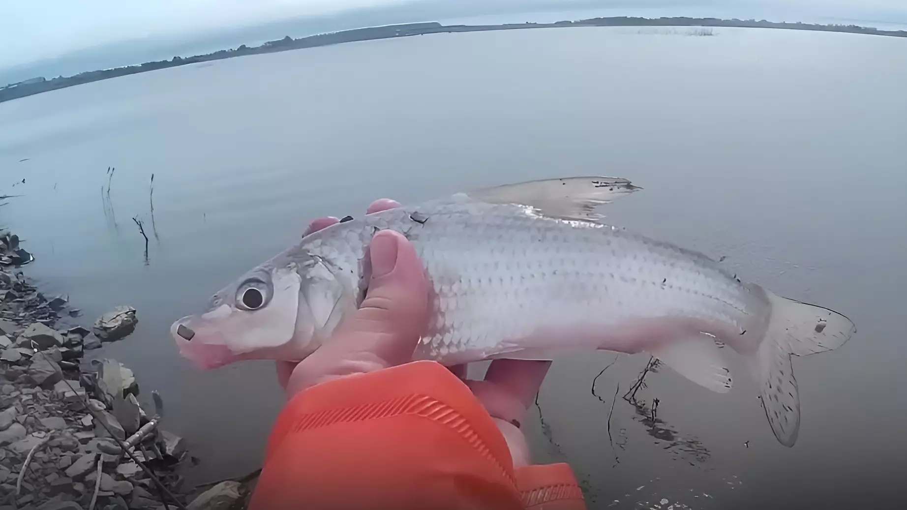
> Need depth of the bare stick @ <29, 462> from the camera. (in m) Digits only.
1.56
